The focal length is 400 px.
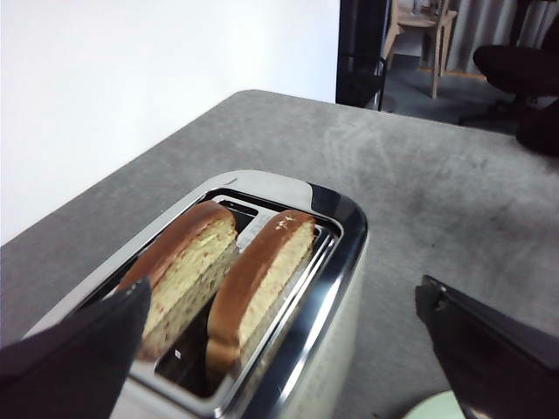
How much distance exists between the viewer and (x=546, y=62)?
2082mm

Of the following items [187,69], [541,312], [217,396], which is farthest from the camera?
[187,69]

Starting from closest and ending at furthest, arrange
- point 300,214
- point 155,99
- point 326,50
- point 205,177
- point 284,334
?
point 284,334 → point 300,214 → point 205,177 → point 155,99 → point 326,50

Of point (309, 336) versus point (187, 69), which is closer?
point (309, 336)

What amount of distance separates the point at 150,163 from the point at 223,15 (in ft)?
1.21

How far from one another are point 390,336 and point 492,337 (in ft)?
1.18

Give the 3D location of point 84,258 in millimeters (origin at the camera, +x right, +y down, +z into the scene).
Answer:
(-269, 65, 533)

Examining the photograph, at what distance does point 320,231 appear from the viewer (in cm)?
29.4

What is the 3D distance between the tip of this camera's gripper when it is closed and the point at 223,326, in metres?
0.09

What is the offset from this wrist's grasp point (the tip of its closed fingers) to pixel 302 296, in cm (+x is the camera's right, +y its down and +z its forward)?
(1.1, 2.7, 11.4)

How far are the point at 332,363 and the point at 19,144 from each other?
0.50 metres

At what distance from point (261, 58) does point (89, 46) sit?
1.703ft

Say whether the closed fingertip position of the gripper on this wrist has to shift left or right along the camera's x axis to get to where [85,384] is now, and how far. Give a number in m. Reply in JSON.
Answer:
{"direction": "left", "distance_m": 0.047}

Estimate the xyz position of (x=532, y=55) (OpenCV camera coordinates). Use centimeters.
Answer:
(134.1, -84.3, 216.4)

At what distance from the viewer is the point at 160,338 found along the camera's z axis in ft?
0.75

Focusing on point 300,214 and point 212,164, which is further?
point 212,164

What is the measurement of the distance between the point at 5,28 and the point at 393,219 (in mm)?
559

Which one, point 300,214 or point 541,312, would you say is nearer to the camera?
point 300,214

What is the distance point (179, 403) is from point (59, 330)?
4.98 inches

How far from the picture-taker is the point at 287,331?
229 mm

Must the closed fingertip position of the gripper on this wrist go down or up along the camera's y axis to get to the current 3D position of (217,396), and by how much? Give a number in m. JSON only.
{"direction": "down", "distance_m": 0.067}

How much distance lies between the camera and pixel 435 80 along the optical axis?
9.382ft

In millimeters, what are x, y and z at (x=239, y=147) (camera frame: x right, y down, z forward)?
(-88, -118, 753)

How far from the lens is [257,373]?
0.686 ft

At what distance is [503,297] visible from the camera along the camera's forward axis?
1.530ft

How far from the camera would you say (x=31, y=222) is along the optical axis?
1.911 ft

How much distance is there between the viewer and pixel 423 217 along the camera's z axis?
58.1 centimetres
